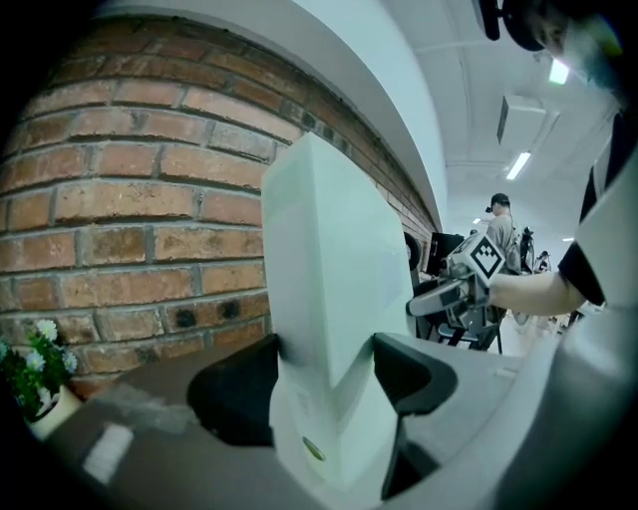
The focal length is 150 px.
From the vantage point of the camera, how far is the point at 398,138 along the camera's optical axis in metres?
0.412

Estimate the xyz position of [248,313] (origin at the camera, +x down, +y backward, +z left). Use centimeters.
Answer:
(10.6, -25.8, 14.1)

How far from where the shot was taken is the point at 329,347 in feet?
0.197

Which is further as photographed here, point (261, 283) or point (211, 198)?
point (261, 283)

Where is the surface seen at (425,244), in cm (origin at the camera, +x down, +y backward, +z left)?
(-15.5, -156.6, -120.0)

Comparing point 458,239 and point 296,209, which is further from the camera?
point 458,239

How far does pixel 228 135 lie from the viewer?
0.589 feet

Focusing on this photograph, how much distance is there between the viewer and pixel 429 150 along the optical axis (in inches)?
25.14

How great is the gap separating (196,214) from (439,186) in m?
1.713

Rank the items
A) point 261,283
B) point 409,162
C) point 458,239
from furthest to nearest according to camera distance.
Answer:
point 458,239, point 409,162, point 261,283

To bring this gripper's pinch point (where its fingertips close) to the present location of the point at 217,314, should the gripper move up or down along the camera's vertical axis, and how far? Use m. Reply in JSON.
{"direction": "down", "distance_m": 0.043}

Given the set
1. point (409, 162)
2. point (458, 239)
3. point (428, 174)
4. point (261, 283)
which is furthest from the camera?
point (458, 239)

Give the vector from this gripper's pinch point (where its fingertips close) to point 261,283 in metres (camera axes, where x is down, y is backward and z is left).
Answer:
(-0.004, -0.161, 0.124)

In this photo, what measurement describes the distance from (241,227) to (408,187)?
0.978 m

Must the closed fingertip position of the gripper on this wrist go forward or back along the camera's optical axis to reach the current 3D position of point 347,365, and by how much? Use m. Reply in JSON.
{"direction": "back", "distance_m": 0.044}

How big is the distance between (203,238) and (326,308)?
22.6 centimetres

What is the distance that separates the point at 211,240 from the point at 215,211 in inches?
1.76

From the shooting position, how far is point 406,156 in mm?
512

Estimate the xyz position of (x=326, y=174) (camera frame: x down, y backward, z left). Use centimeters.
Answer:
(-4.1, -6.9, -0.2)

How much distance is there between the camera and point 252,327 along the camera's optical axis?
266 millimetres

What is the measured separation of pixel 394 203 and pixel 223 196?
0.719m

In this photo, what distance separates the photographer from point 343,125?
35.0 cm

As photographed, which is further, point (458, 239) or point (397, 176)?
point (458, 239)

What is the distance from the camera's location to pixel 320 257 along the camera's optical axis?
0.064 m

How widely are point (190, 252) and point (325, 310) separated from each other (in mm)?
229

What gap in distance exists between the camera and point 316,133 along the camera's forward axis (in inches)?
11.68

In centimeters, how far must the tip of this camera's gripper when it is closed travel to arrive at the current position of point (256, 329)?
23.5
